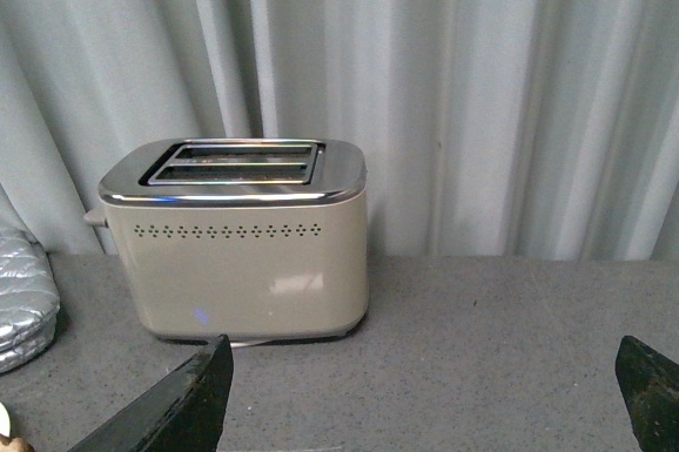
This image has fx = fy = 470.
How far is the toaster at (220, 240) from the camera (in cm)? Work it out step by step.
Physical span ≈ 23.7 cm
Edge pixels: (114, 240), (365, 240)
Span in the image = 365 − 114 = 251 px
Distance = focal length × physical span / span in the image = 470 × 23.7 / 251 = 44.4 cm
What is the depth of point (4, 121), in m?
0.557
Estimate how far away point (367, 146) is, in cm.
62.9
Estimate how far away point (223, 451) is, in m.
0.394
